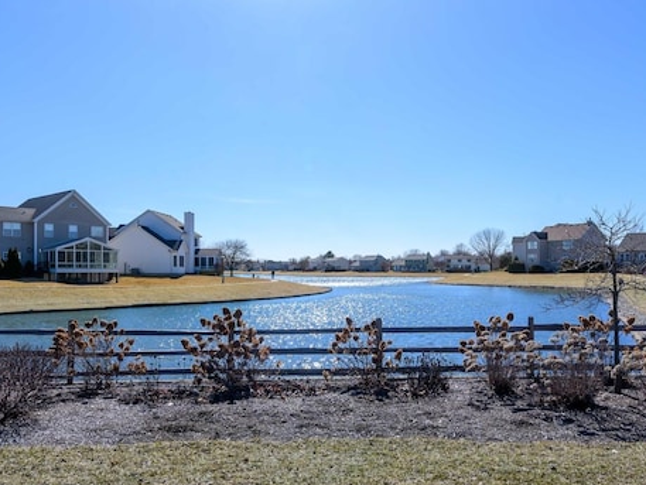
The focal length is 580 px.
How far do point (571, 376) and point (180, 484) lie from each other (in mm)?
5624

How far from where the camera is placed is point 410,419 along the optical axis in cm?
759

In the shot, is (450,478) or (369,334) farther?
(369,334)

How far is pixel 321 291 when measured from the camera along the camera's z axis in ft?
193

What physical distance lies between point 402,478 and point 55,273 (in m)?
54.9

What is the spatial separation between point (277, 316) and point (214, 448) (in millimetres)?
28752

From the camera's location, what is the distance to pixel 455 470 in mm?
5400

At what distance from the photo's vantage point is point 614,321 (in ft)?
30.9

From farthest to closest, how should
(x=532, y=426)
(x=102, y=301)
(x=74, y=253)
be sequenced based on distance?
(x=74, y=253) → (x=102, y=301) → (x=532, y=426)

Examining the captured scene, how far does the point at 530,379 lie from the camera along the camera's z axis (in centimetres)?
955

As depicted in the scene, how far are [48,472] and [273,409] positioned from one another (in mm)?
3190

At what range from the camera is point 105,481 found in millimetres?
5338

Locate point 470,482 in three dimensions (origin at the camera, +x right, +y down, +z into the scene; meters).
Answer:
(1.31, 2.15, 5.05)

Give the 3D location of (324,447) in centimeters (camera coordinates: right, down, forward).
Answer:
(2, 225, 633)

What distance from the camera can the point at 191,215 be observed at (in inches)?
2860

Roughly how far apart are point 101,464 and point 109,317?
29760mm

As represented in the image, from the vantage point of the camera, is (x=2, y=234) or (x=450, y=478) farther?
(x=2, y=234)

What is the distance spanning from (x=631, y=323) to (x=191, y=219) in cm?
6677

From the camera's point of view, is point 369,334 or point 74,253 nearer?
point 369,334

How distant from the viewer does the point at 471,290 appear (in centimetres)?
5988

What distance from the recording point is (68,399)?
9.10 metres

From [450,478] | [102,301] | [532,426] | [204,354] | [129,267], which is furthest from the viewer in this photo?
[129,267]

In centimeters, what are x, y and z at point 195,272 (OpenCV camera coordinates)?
(-1637, 388, 7666)
